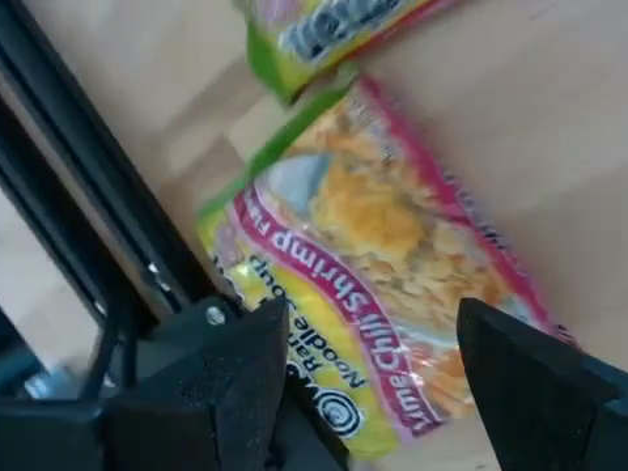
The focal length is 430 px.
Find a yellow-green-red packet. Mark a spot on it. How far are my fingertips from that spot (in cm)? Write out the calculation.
Where the fingertips would meet: pixel (371, 314), depth ≈ 11.0 cm
Yellow-green-red packet: pixel (394, 262), depth ≈ 13.9 cm
Forward = object depth − fingertip depth = 13.9 − 11.0 = 2.9 cm
Right of the fingertips ≈ 1.0 cm
Down from the fingertips ≈ -1.2 cm
Total distance = √(forward² + right² + down²) = √(2.9² + 1.0² + (-1.2)²) = 3.3 cm
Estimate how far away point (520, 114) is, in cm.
14.2
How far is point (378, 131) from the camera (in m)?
0.133
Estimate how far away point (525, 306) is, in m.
0.131
